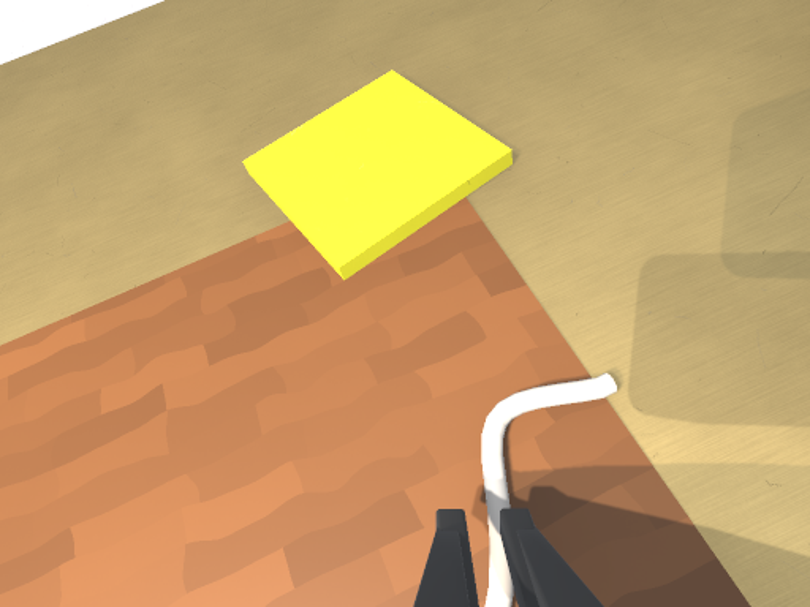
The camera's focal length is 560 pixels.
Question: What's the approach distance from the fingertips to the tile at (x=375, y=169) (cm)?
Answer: 10.4 centimeters

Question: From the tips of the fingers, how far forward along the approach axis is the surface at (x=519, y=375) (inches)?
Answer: 1.7 inches

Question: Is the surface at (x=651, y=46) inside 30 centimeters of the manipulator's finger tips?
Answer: Yes

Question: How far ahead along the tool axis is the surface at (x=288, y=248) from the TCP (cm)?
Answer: 9.4 centimeters

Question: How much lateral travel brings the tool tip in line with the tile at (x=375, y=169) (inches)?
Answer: 1.3 inches left

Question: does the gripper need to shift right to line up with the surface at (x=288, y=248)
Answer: No

